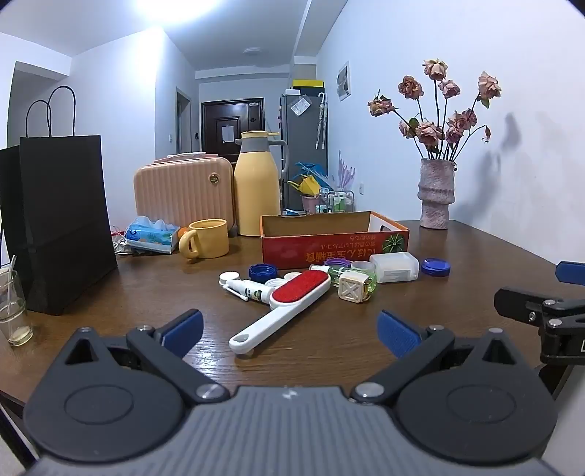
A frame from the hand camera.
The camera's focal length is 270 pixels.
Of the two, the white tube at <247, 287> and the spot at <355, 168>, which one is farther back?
spot at <355, 168>
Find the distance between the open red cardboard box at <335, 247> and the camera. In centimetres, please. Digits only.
56
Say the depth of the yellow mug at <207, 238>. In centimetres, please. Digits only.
63
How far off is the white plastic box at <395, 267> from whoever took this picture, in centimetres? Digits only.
48
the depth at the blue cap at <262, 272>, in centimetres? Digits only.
53
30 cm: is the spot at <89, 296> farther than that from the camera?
Yes
